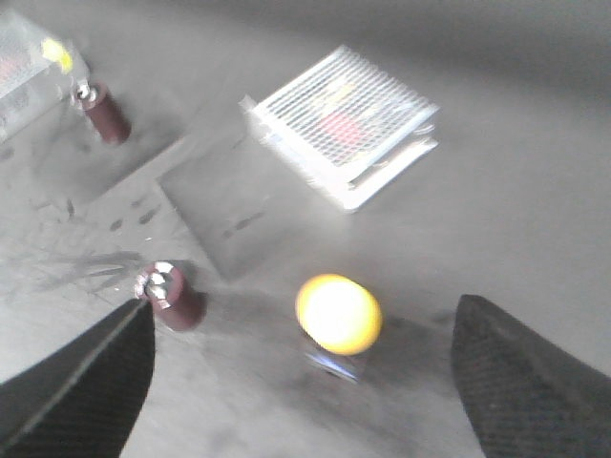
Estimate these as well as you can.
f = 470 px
What depth would a depth sensor at the camera report for the spot at pixel (x=42, y=273)?
(A) 36.7 cm (B) 70.1 cm
(A)
Depth-wise, which is further back, the spot at pixel (x=281, y=92) or the spot at pixel (x=525, y=288)?
(A) the spot at pixel (x=525, y=288) (B) the spot at pixel (x=281, y=92)
(B)
Tell me how far into the scene the spot at pixel (x=573, y=229) sits, measured from the camera.
(A) 35.2 cm (B) 70.2 cm (C) 17.6 cm (D) 140.2 cm
(A)
How long would a straight line from the spot at pixel (x=440, y=145) to the spot at pixel (x=573, y=229) be?
(A) 11.9 cm (B) 100.5 cm (C) 24.3 cm (D) 49.4 cm
(A)
depth from camera for the spot at pixel (x=375, y=218)
(A) 37.0 cm (B) 70.0 cm
(A)
Guess how far the spot at pixel (x=361, y=103) is from the lens.
(A) 38.3 cm (B) 18.1 cm (C) 80.8 cm
(A)
Depth to the spot at pixel (x=440, y=145), please.
(A) 40.2 cm (B) 62.7 cm
(A)
how far the spot at pixel (x=361, y=103) from the spot at pixel (x=525, y=288)
(A) 18.5 cm (B) 11.2 cm
(A)
